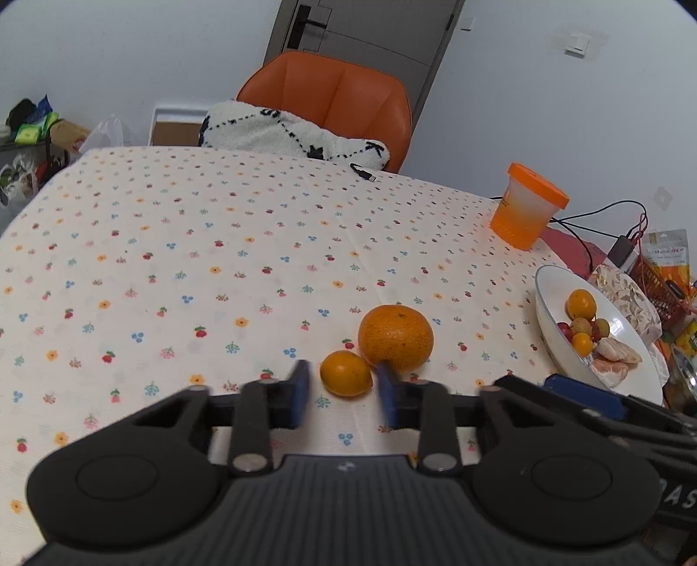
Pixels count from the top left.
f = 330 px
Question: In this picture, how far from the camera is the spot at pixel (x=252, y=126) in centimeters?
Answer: 66.9 cm

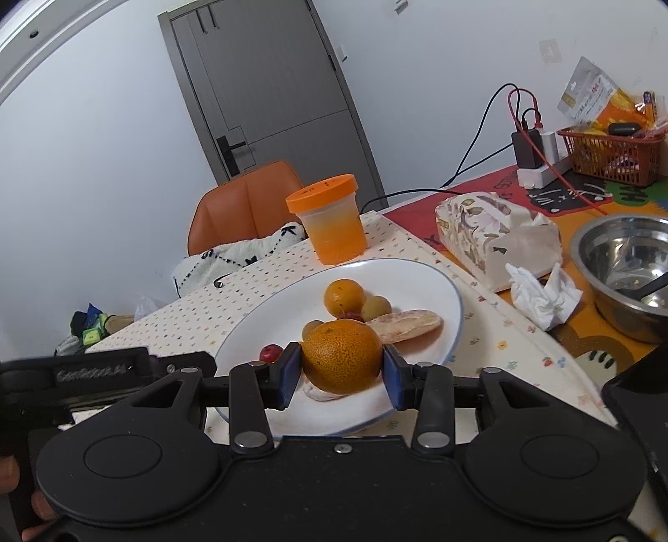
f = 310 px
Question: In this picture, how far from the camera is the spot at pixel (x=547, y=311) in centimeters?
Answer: 18.0 cm

